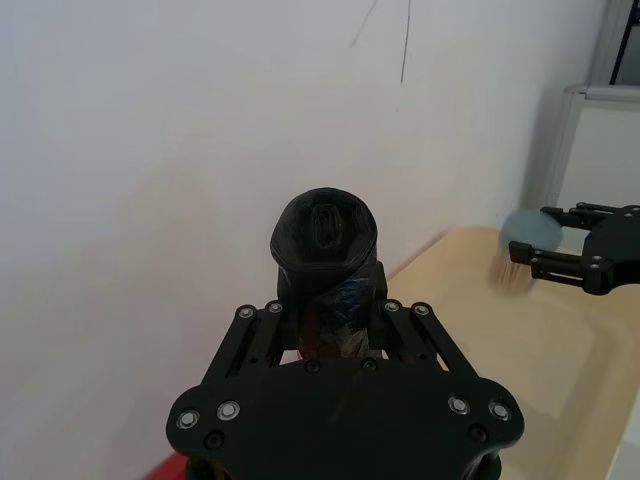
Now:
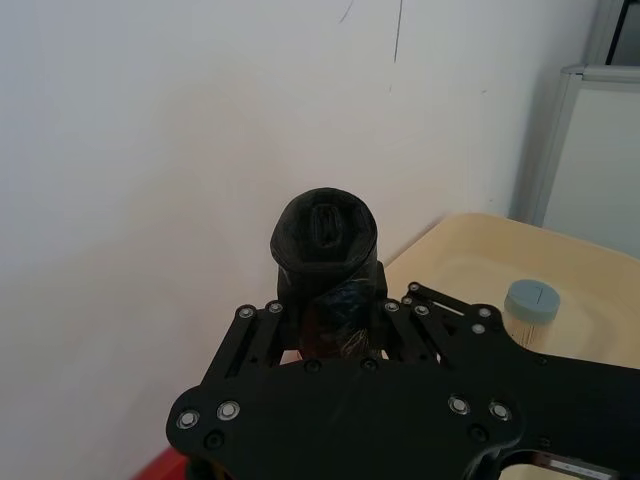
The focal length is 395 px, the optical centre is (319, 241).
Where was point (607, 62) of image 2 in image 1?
[611, 82]
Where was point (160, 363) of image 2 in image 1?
[172, 364]
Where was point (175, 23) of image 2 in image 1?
[197, 47]
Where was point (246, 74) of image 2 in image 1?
[261, 93]
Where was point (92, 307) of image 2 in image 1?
[112, 308]
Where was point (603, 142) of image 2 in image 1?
[606, 159]
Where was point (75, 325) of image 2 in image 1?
[96, 325]
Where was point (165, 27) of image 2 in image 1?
[188, 50]
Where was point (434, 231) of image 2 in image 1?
[439, 244]
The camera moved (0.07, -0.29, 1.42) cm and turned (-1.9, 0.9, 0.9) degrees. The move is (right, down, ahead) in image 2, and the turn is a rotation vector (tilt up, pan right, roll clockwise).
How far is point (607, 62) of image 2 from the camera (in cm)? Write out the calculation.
Same point in image 1: (611, 82)
Lens distortion: small
Corrected for the turn = (611, 82) rotated by (1.9, -0.9, -0.9) degrees = (603, 64)
Parallax in x = 603 - 607 = -4 px, too small to triangulate
Depth ≈ 86.8 cm
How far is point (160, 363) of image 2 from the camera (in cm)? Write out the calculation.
Same point in image 1: (172, 364)
Lens distortion: small
Corrected for the turn = (172, 364) rotated by (1.9, -0.9, -0.9) degrees = (168, 353)
Parallax in y = 353 - 363 = -10 px
Pixels from centre = 353 - 241 = 112 px
Depth = (focal length * move down - pixels from centre * move ahead) / parallax = (395 * (-0.29) - 112 * 1.42) / (-10) = (-114.55 - 159.04) / (-10) = -273.59 / (-10) = 27.4 cm
